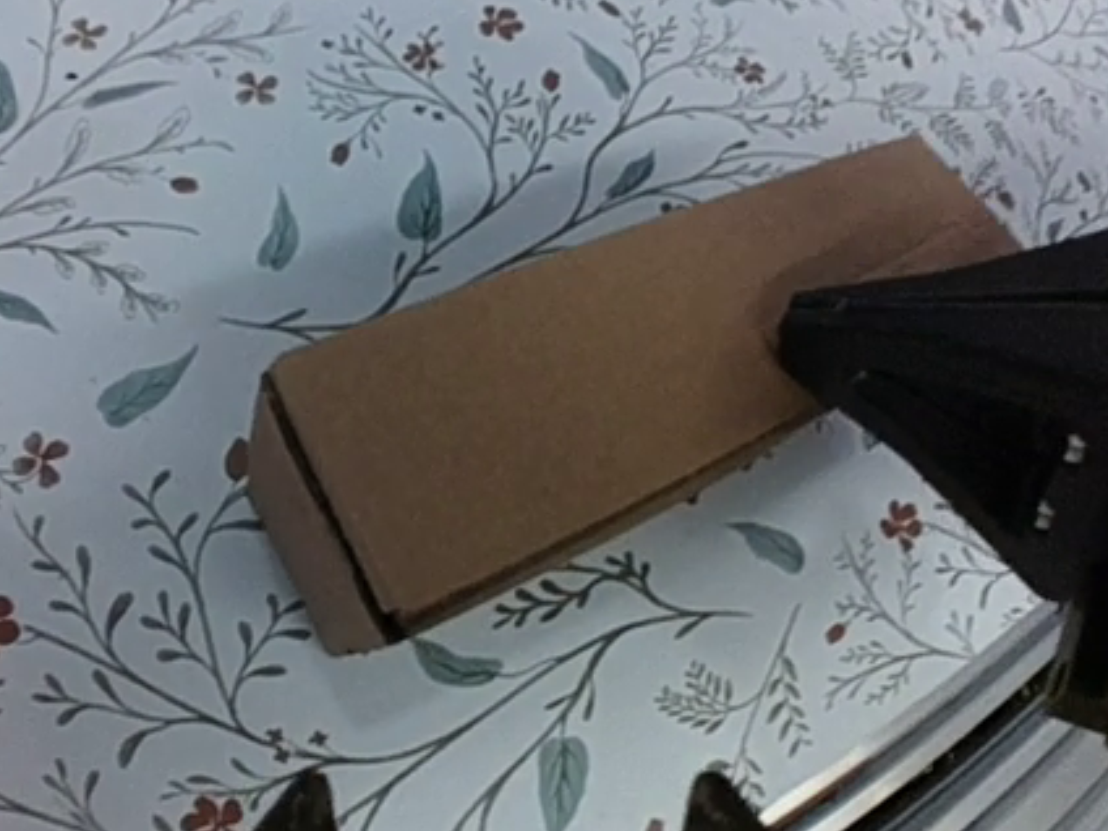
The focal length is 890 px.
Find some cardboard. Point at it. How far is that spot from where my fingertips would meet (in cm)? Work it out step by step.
Where the fingertips would meet: pixel (508, 818), depth ~ 9.3 cm
Cardboard: pixel (471, 437), depth ~ 15.0 cm
Ahead = object depth - fingertip depth = 15.0 - 9.3 = 5.7 cm
Right of the fingertips ~ -0.6 cm
Down from the fingertips ~ -3.9 cm
Total distance = sqrt(ahead**2 + right**2 + down**2) = sqrt(5.7**2 + (-0.6)**2 + (-3.9)**2) = 6.9 cm
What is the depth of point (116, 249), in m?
0.238
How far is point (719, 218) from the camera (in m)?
0.187
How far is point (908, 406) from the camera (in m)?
0.164
